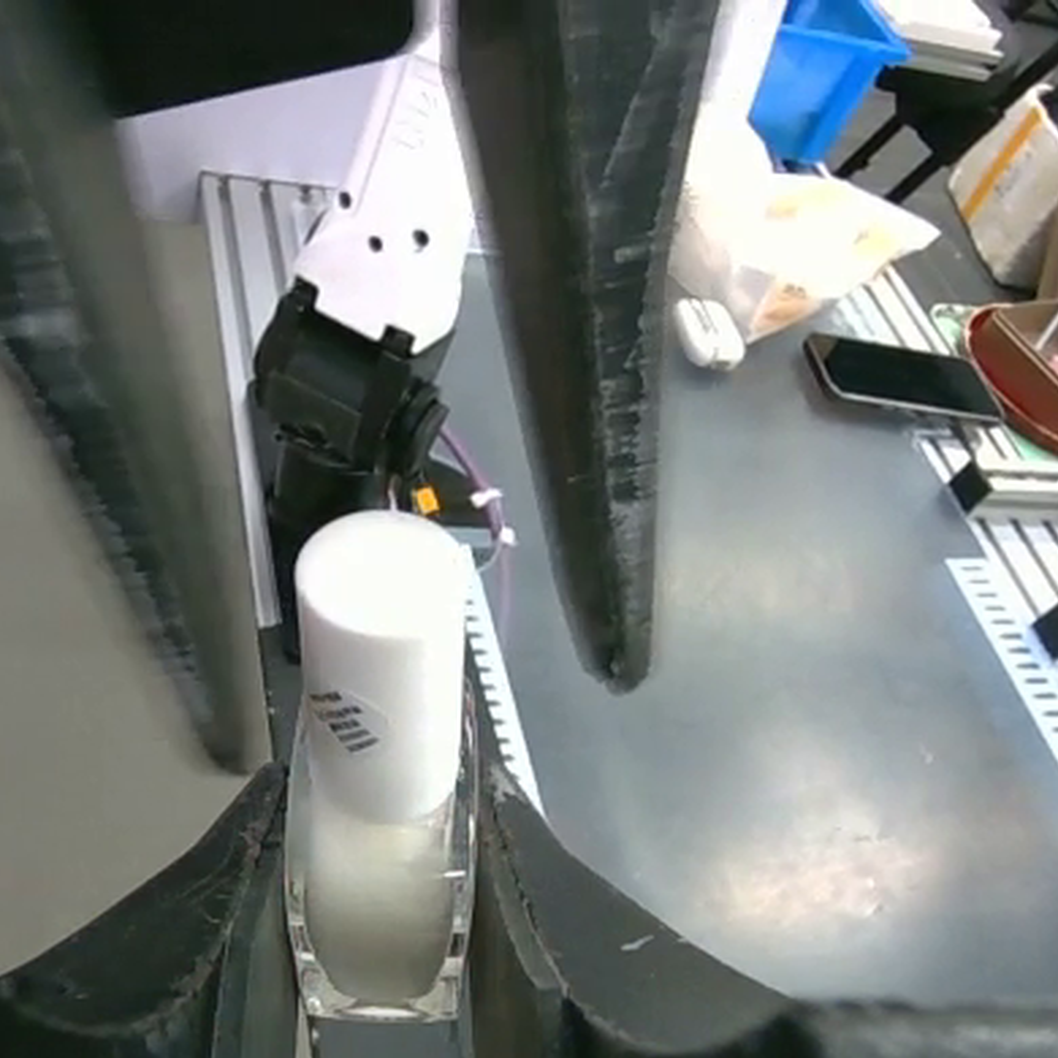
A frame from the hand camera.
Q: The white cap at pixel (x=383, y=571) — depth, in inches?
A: 3.6 inches
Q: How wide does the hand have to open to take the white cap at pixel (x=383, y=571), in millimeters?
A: 14 millimeters
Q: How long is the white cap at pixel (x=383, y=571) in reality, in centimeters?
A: 3.0 centimeters
